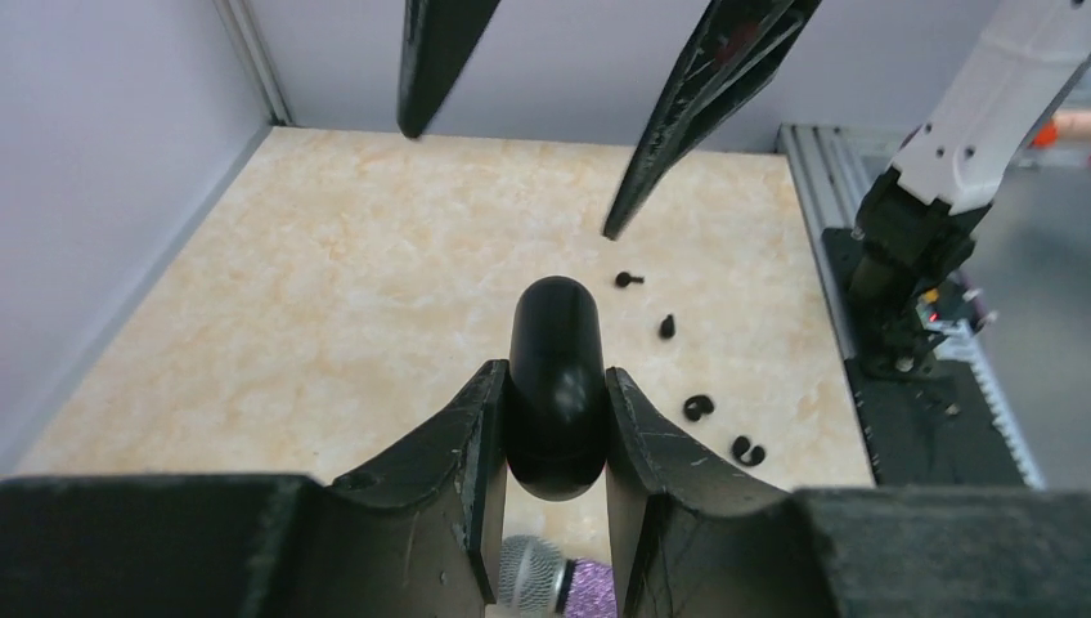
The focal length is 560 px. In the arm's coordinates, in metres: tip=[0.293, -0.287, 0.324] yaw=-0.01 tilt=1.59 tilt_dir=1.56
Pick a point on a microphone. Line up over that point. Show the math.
Microphone: pixel (551, 585)
Where the gripper would land: (554, 381)
Error right in the picture ≈ -0.016 m
Error up in the picture ≈ 0.019 m, ignoring height (the point only appears below the landing spot because of the viewpoint)
Picture right, in the arm's axes = (cos(yaw), sin(yaw)) = (cos(-0.01), sin(-0.01)) = (1.000, -0.010)
Picture up, in the arm's axes = (-sin(yaw), cos(yaw)) = (0.010, 1.000)
Move = error right × picture right + error up × picture up = -0.016 × (1.000, -0.010) + 0.019 × (0.010, 1.000) = (-0.016, 0.019) m
Goal = tip + move = (0.293, -0.287) + (-0.016, 0.019) = (0.277, -0.268) m
Length of the move = √((-0.016)² + 0.019²) = 0.025 m
Lined up already (within 0.02 m)? 0.025 ≥ 0.02, so no
